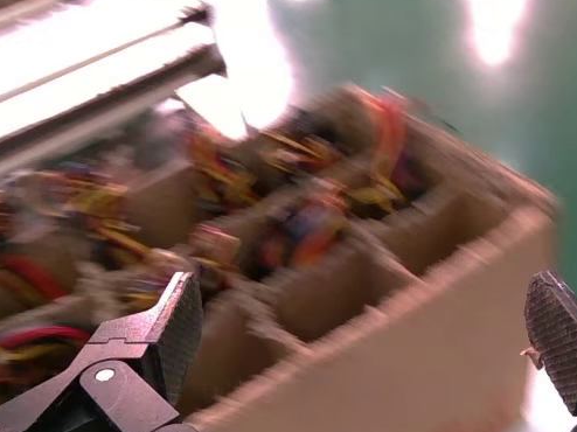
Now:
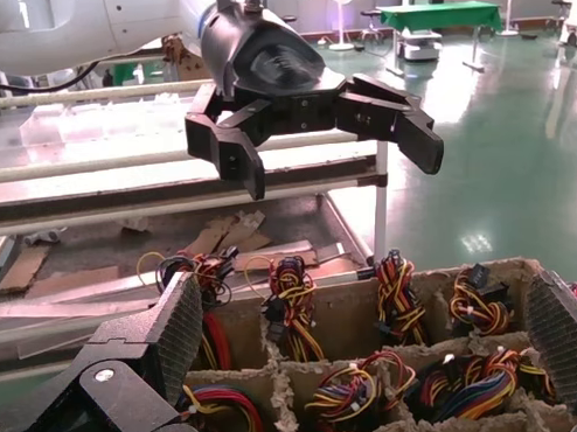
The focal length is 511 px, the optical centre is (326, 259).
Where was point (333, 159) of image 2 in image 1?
[170, 61]
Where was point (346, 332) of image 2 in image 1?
[180, 226]
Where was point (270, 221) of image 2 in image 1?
[142, 152]
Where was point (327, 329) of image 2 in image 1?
[157, 230]
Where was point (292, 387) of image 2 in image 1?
[117, 298]
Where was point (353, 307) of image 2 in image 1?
[175, 197]
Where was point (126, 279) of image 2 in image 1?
hidden
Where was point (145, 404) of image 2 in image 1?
on the gripper
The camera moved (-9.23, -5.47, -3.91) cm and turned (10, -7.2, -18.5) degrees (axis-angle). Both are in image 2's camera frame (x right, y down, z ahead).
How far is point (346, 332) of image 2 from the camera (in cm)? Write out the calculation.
In image 1: (180, 226)
Lens distortion: small
Corrected for the turn = (180, 226) rotated by (-10, 7.2, 18.5) degrees = (250, 280)
Disparity in x = 250 - 346 = -96 px
Pixels from centre = 250 - 326 = -76 px
Depth = (focal length × move right - pixels from centre × move ahead) / disparity = (511 × (-9.23) - (-76) × (-3.91)) / (-96) = (-4716.53 - 297.16) / (-96) = -5013.69 / (-96) = 52.2 cm
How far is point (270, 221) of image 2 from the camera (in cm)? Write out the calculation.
In image 1: (142, 152)
Lens distortion: small
Corrected for the turn = (142, 152) rotated by (-10, 7.2, 18.5) degrees = (241, 204)
Disparity in x = 241 - 270 = -29 px
Pixels from centre = 241 - 326 = -85 px
Depth = (focal length × move right - pixels from centre × move ahead) / disparity = (511 × (-9.23) - (-85) × (-3.91)) / (-29) = (-4716.53 - 332.35) / (-29) = -5048.88 / (-29) = 174.1 cm
